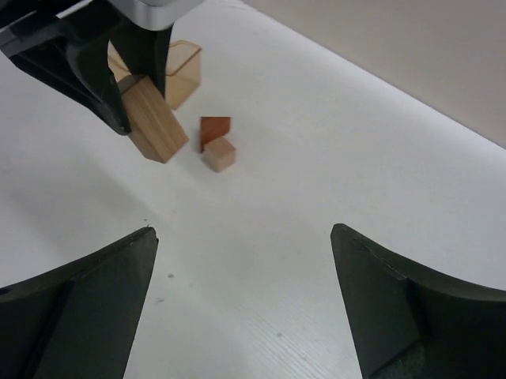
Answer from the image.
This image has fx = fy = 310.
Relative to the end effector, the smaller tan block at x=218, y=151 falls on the left.
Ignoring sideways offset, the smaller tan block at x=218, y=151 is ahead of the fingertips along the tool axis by 0.213m.
